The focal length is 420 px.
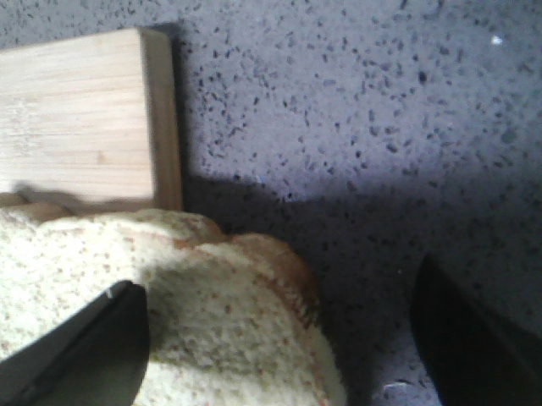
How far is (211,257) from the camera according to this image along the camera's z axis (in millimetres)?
114

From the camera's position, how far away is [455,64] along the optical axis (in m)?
0.115

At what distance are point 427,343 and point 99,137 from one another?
0.121m

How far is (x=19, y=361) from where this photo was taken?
7.6 centimetres

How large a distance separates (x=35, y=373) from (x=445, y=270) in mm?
105

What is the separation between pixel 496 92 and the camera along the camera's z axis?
11.2cm

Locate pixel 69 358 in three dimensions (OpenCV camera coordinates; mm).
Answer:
(-37, 31, 79)

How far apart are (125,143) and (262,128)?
0.047 meters

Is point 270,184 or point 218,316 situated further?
point 270,184

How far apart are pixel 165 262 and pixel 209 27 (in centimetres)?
8.0

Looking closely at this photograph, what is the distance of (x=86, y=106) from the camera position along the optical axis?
0.146 m

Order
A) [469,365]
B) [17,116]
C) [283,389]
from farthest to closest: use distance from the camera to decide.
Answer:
[17,116] → [283,389] → [469,365]

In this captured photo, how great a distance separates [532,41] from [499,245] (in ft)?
0.178

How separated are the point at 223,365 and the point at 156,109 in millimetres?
84

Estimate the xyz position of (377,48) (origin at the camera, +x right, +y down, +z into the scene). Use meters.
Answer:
(0.032, -0.042, 0.122)

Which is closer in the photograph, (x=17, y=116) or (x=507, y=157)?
(x=507, y=157)

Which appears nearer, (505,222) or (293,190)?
(505,222)

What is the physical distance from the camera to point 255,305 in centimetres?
11.0

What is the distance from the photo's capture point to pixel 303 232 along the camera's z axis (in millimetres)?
139

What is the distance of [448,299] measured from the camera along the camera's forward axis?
3.76 inches

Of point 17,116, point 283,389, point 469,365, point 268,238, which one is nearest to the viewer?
point 469,365

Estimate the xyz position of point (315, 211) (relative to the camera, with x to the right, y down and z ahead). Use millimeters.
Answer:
(15, 6, 136)

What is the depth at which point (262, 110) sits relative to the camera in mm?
139
